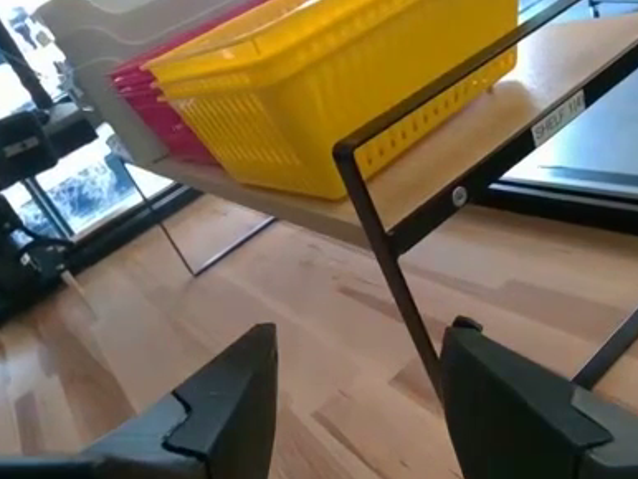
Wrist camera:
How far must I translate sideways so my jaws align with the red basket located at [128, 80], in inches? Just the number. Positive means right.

-5.0

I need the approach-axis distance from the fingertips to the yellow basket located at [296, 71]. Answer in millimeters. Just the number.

105

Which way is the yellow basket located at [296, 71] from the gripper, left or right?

left

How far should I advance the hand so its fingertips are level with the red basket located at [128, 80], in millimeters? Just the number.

256

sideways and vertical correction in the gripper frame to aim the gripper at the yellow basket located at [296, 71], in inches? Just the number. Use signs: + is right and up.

-0.6, 1.9

